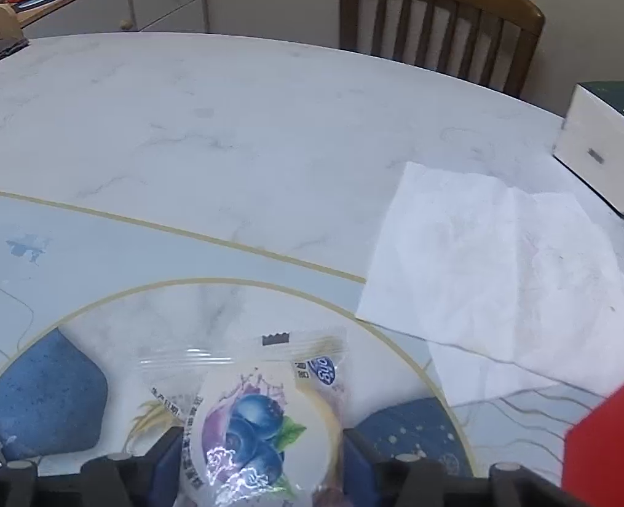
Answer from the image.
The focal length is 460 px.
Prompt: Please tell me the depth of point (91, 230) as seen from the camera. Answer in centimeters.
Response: Approximately 26.0 centimeters.

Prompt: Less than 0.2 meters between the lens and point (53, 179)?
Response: No

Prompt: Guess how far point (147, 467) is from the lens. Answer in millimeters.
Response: Approximately 91 millimeters.

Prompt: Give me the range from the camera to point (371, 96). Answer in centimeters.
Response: I'd say 38.7 centimeters.

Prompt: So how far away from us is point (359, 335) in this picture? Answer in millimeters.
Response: About 218 millimeters from the camera.

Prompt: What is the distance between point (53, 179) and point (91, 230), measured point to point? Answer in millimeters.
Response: I'd say 76 millimeters.

